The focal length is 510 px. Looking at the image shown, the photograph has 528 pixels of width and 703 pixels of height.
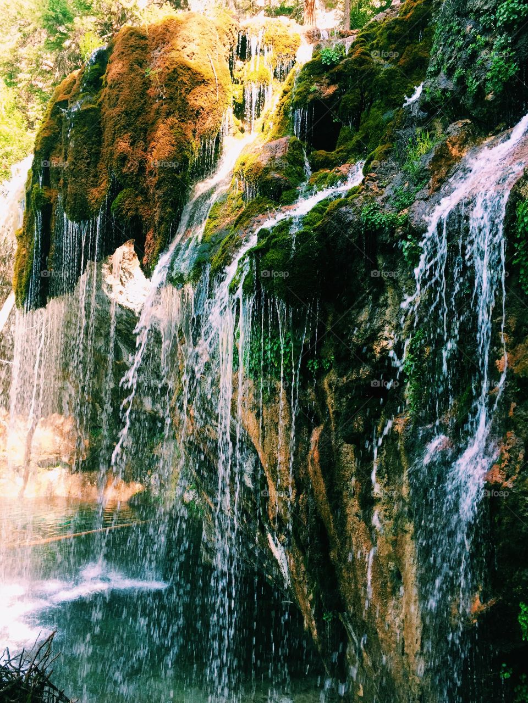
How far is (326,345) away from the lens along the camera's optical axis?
18.4 feet

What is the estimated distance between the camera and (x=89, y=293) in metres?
13.4

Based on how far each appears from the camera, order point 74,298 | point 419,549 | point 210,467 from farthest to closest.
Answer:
1. point 74,298
2. point 210,467
3. point 419,549

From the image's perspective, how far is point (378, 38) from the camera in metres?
8.61

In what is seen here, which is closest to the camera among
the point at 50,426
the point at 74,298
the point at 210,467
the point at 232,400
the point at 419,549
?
the point at 419,549

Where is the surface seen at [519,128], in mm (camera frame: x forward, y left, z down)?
(4898, -2440, -2135)

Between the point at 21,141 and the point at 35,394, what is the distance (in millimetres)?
8116

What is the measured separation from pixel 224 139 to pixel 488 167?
6.50 meters

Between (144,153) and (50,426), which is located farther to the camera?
(50,426)

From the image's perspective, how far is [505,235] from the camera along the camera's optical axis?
4273mm

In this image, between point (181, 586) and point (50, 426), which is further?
point (50, 426)

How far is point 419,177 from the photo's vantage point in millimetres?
5344

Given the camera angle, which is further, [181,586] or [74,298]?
[74,298]

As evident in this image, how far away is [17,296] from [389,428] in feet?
30.8

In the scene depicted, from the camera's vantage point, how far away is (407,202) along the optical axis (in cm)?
527

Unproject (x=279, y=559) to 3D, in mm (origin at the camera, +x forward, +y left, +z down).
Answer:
(6797, -208, 2758)

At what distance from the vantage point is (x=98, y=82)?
11.0 meters

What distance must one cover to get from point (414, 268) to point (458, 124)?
1.84 metres

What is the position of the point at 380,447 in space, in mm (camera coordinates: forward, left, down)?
(4977, -1129, 931)

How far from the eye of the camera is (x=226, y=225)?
814 cm

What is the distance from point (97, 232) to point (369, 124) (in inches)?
213

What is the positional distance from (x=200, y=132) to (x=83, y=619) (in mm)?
8784

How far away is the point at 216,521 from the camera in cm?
912
